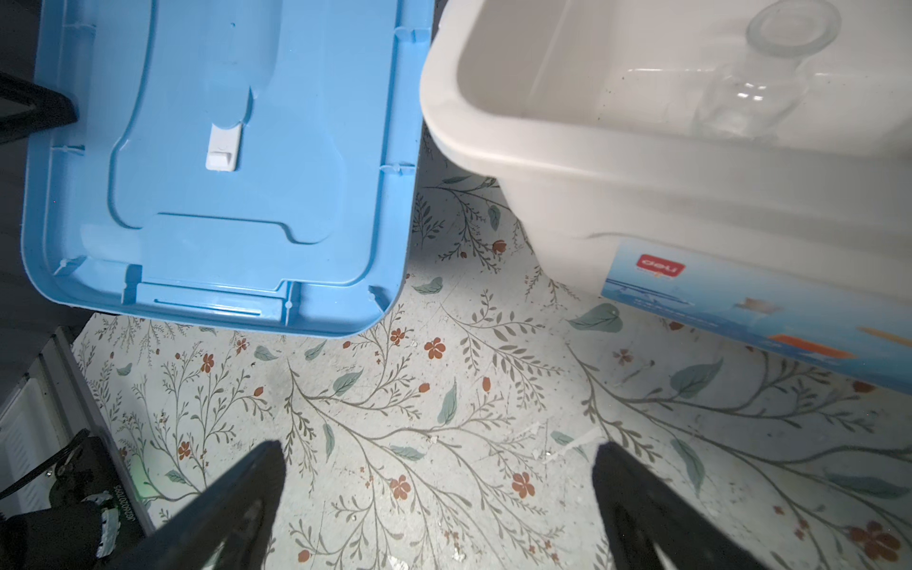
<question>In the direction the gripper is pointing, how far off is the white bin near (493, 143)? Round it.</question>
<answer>roughly 3 centimetres</answer>
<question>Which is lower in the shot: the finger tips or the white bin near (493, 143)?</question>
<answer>the finger tips</answer>
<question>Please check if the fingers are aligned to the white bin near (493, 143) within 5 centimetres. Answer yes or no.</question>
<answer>no</answer>
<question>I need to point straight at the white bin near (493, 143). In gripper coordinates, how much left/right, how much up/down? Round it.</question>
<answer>right: 2 centimetres; up: 8 centimetres</answer>
